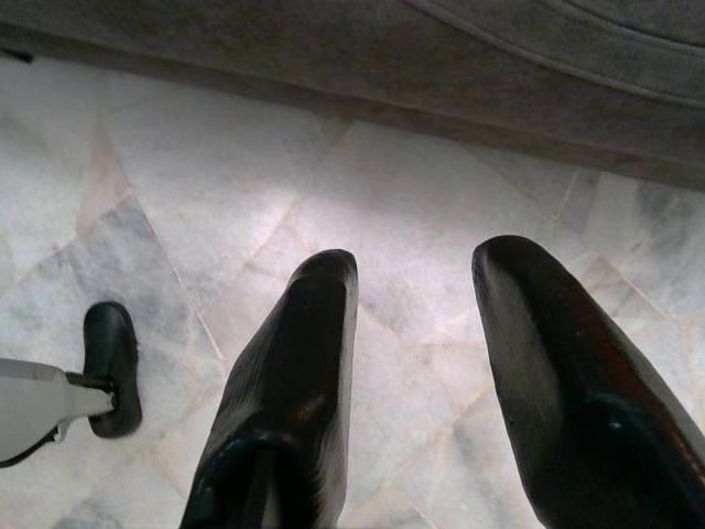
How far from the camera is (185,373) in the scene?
2.103ft

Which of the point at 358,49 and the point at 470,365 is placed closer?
the point at 358,49

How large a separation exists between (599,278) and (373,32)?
0.517m

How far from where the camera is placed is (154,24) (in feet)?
1.254

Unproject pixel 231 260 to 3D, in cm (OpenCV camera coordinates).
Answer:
(-17.6, 0.4, 65.0)

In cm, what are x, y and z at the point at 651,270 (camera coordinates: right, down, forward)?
(44.6, 1.9, 66.7)

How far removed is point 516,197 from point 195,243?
0.475 metres

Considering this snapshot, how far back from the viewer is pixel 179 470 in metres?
0.637

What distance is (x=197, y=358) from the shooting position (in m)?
0.642

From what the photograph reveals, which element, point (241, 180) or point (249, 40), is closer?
point (249, 40)

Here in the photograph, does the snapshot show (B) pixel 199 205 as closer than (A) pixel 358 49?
No

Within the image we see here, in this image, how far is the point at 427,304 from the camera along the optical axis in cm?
65.5

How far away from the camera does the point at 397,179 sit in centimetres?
65.8

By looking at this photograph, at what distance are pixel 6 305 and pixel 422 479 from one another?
65.0 cm

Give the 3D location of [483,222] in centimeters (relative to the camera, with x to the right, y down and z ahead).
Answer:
(19.1, -5.3, 65.9)

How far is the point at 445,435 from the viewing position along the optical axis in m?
0.650

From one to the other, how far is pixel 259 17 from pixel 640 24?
0.274 meters

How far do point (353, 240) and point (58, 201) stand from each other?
432 millimetres

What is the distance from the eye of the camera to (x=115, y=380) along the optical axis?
0.601m

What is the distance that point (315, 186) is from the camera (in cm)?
65.8

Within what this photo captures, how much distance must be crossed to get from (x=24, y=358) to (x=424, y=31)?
68.1cm
